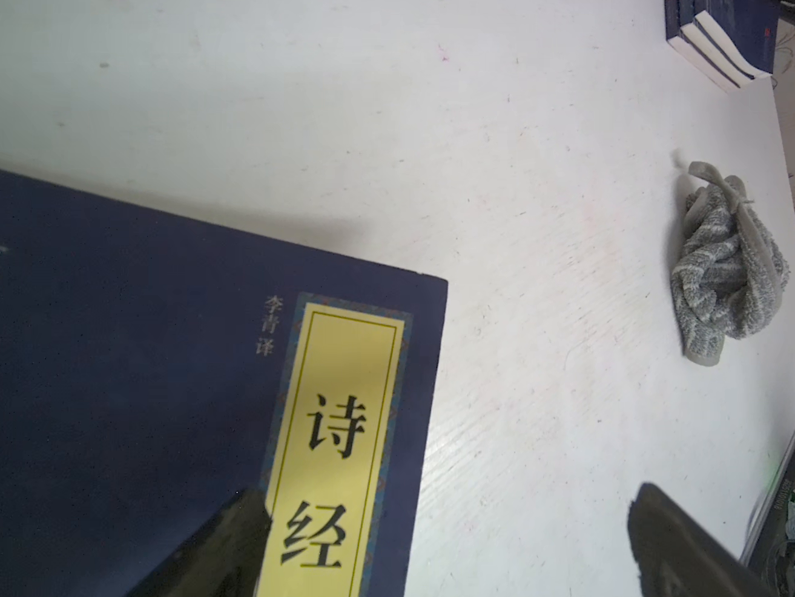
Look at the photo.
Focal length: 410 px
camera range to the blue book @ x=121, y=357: 103 mm
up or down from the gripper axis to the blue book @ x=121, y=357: Up
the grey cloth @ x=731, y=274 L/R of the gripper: Right
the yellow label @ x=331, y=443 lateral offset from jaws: Left by 36 mm
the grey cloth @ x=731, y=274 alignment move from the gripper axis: Right by 204 mm, then down by 46 mm
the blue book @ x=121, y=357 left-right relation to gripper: Left
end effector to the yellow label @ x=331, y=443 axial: 25 mm
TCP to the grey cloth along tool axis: 204 mm
